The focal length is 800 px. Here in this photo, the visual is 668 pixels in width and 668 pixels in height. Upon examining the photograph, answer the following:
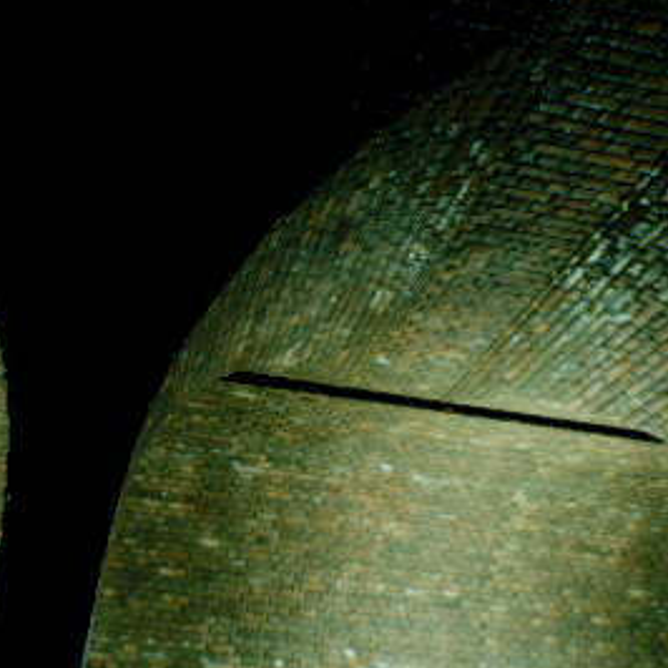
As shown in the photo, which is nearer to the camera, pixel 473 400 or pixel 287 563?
pixel 473 400

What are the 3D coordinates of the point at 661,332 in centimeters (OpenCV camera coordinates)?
(220, 1, 568)

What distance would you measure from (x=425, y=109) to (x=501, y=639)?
6.91 m

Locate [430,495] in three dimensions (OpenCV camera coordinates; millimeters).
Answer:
(1016, 1773, 8697)

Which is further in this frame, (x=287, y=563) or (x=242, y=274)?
(x=287, y=563)

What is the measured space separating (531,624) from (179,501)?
4.28m

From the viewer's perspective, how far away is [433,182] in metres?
4.74

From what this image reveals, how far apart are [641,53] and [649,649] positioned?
7681mm

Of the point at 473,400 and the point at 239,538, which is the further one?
the point at 239,538

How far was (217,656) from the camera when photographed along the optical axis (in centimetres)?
825

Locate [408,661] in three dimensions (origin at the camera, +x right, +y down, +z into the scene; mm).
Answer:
(797, 3643, 8743)

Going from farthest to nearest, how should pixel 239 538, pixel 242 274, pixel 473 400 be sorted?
1. pixel 239 538
2. pixel 473 400
3. pixel 242 274

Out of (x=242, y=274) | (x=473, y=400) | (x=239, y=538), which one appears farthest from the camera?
(x=239, y=538)

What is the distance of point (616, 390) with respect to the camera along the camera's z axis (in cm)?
629

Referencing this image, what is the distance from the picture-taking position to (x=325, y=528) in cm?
867

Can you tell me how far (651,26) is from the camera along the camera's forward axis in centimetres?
394

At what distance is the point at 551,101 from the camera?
433 cm

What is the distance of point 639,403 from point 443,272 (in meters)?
1.89

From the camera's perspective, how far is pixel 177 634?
824cm

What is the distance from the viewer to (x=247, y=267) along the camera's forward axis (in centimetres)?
429

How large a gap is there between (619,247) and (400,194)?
1534 millimetres

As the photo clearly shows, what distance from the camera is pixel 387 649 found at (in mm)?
8742

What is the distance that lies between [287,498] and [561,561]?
327cm
